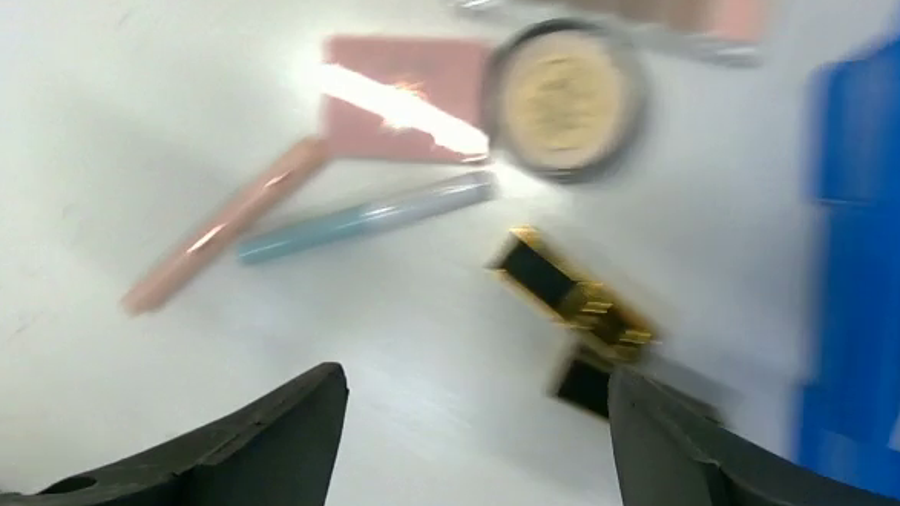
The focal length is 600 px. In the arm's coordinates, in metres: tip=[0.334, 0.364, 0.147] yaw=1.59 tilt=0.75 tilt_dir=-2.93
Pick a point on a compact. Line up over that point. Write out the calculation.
Compact: pixel (564, 98)
Going straight down, the gripper lands at: (538, 305)
Gap right in the picture ≈ 0.013 m
Gap up in the picture ≈ 0.086 m
Picture right, in the arm's axes = (cos(yaw), sin(yaw)) = (cos(1.59), sin(1.59)) = (-0.019, 1.000)
Picture up, in the arm's axes = (-sin(yaw), cos(yaw)) = (-1.000, -0.019)
Move = gap right * picture right + gap up * picture up = 0.013 * (-0.019, 1.000) + 0.086 * (-1.000, -0.019) = (-0.086, 0.011) m
New position = tip + move = (0.334, 0.364) + (-0.086, 0.011) = (0.248, 0.375) m
Distance to move = sqrt((-0.086)^2 + 0.011^2) = 0.087 m
Lined up to begin with (within 0.02 m)? 0.087 >= 0.02, so no
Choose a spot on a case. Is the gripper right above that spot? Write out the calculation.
Case: pixel (574, 298)
Going straight down, the gripper lands at: (538, 305)
Gap right in the picture ≈ 0.017 m
Gap up in the picture ≈ 0.007 m
Picture right, in the arm's axes = (cos(yaw), sin(yaw)) = (cos(1.59), sin(1.59)) = (-0.019, 1.000)
Picture up, in the arm's axes = (-sin(yaw), cos(yaw)) = (-1.000, -0.019)
Move = gap right * picture right + gap up * picture up = 0.017 * (-0.019, 1.000) + 0.007 * (-1.000, -0.019) = (-0.007, 0.017) m
New position = tip + move = (0.334, 0.364) + (-0.007, 0.017) = (0.327, 0.381) m
Distance to move = sqrt((-0.007)^2 + 0.017^2) = 0.018 m
Lined up (within 0.02 m)? 0.018 < 0.02, so yes
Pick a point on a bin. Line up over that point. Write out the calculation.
Bin: pixel (899, 167)
Going straight down, the gripper lands at: (538, 305)
Gap right in the picture ≈ 0.117 m
Gap up in the picture ≈ 0.055 m
Picture right, in the arm's axes = (cos(yaw), sin(yaw)) = (cos(1.59), sin(1.59)) = (-0.019, 1.000)
Picture up, in the arm's axes = (-sin(yaw), cos(yaw)) = (-1.000, -0.019)
Move = gap right * picture right + gap up * picture up = 0.117 * (-0.019, 1.000) + 0.055 * (-1.000, -0.019) = (-0.057, 0.116) m
New position = tip + move = (0.334, 0.364) + (-0.057, 0.116) = (0.277, 0.480) m
Distance to move = sqrt((-0.057)^2 + 0.116^2) = 0.129 m
Lined up to begin with (within 0.02 m)? 0.129 >= 0.02, so no
